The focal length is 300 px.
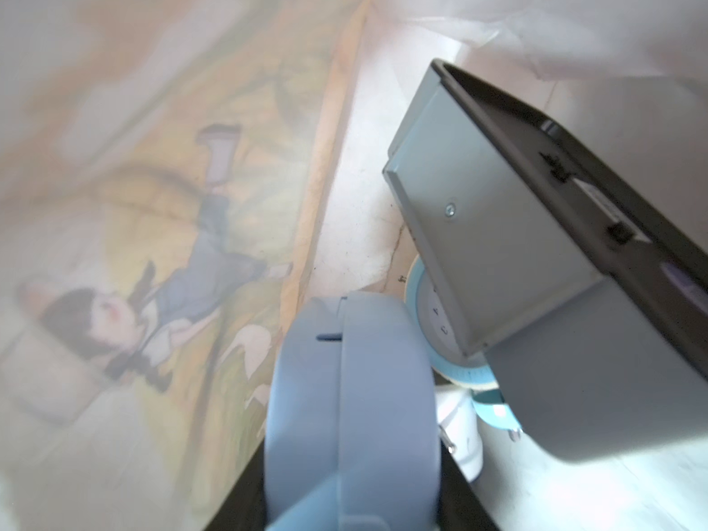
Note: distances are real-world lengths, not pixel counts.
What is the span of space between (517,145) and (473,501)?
9.0cm

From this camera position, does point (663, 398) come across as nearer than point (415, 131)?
Yes

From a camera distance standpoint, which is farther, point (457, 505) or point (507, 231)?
point (507, 231)

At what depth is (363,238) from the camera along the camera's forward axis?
0.230 metres

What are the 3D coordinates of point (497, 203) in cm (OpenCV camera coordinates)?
(4.3, -1.8, 9.3)

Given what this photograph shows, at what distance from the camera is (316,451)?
0.221 feet

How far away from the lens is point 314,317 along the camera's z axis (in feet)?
0.293

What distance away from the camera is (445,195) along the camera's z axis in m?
0.111

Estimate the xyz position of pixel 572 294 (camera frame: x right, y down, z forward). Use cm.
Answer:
(5.3, 0.6, 7.5)

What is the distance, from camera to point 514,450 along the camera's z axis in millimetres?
181

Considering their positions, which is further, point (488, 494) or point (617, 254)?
point (488, 494)

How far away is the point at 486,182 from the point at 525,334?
0.044 meters

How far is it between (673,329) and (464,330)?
0.047 meters

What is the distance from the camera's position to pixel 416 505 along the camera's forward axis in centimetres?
6.7

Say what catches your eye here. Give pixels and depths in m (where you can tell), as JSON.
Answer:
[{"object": "grey box", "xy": [502, 238], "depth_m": 0.091}, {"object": "pale blue alarm clock", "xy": [435, 320]}]

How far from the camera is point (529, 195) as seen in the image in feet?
0.279

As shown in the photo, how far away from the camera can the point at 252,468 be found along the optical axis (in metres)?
0.073

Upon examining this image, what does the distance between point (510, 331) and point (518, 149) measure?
0.051 meters
